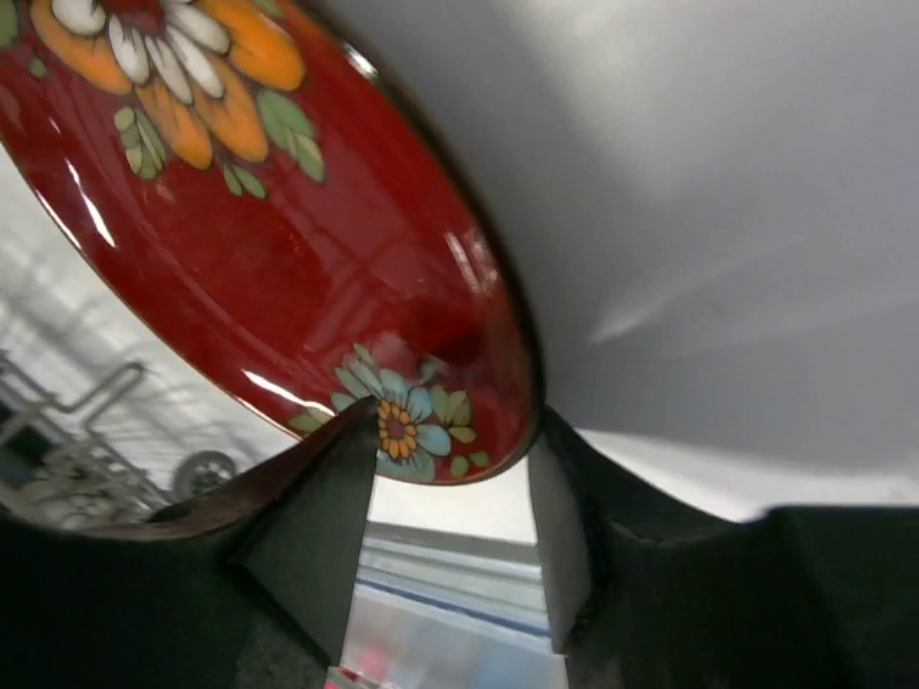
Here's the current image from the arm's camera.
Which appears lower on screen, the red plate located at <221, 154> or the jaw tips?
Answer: The jaw tips are lower in the shot.
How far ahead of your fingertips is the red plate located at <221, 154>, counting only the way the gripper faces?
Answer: The red plate located at <221, 154>: 0.027m.
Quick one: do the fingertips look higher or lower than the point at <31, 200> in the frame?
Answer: In the frame, the fingertips appear lower than the point at <31, 200>.
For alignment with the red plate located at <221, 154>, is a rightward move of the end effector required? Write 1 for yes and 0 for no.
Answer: 0
